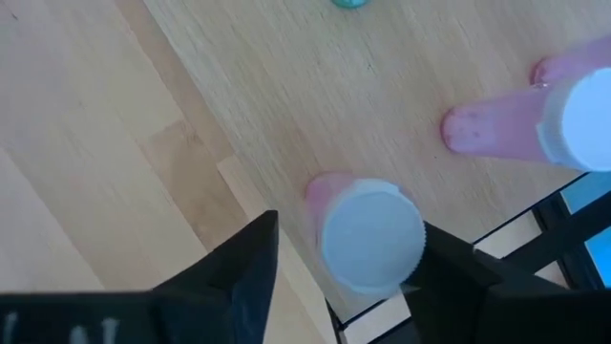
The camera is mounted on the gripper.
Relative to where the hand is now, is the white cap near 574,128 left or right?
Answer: Right
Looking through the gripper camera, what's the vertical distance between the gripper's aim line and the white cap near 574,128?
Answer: 3.9 centimeters up
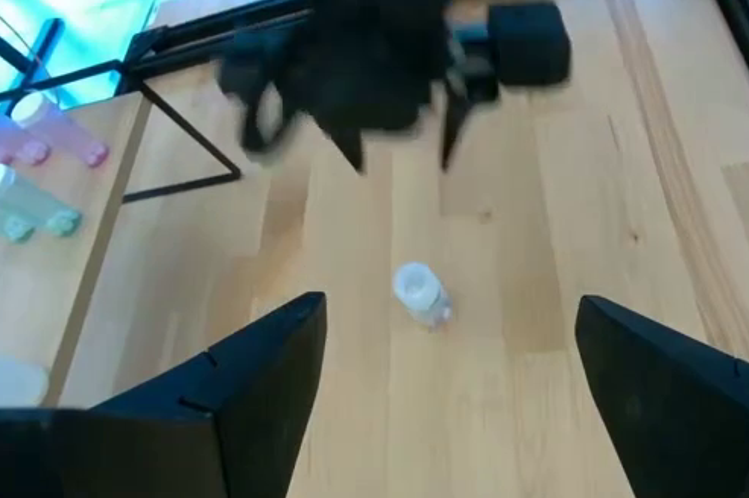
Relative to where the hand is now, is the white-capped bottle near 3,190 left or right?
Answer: Left
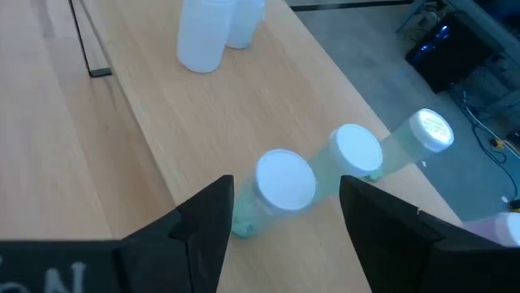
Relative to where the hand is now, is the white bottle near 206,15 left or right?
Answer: Left
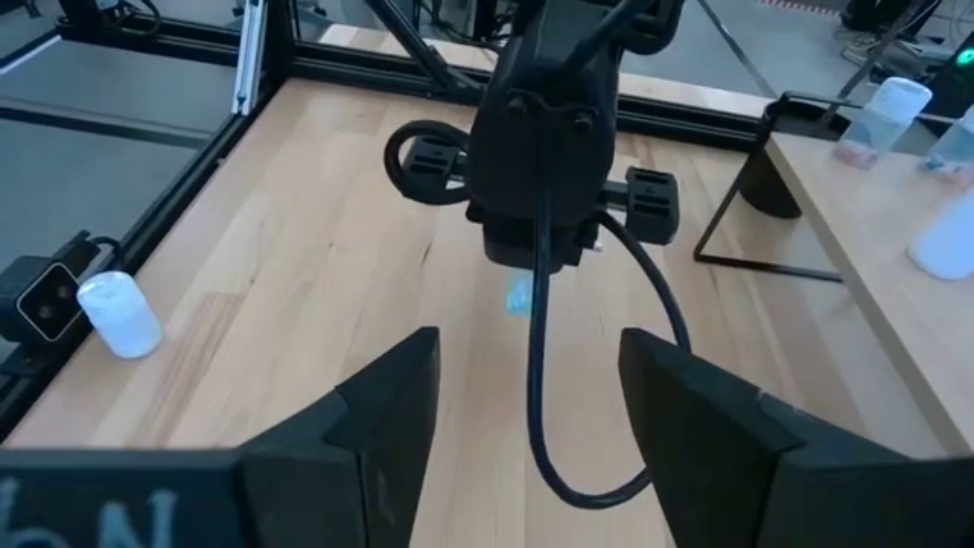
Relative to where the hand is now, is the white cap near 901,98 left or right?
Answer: Right
